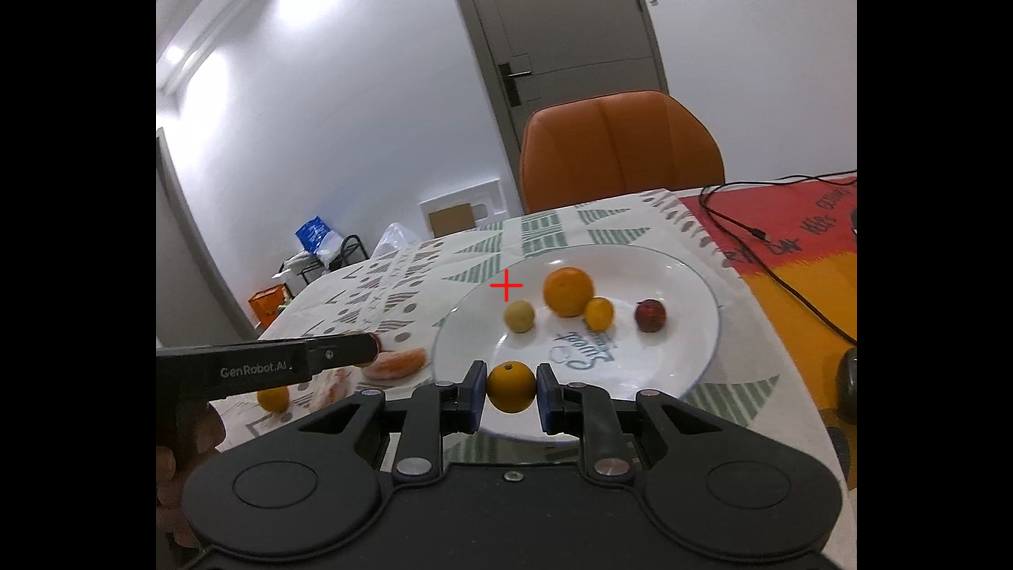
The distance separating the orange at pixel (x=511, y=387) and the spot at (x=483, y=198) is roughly 1.673 m.
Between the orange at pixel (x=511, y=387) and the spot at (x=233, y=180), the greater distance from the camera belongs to the spot at (x=233, y=180).
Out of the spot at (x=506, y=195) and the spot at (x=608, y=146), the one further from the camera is the spot at (x=506, y=195).
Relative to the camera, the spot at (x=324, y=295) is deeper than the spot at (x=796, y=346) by 0.343 m.
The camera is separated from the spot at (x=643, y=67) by 1.297 m.
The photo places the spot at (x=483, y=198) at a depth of 1.714 m.
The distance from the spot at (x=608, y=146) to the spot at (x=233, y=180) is 2.442 m.
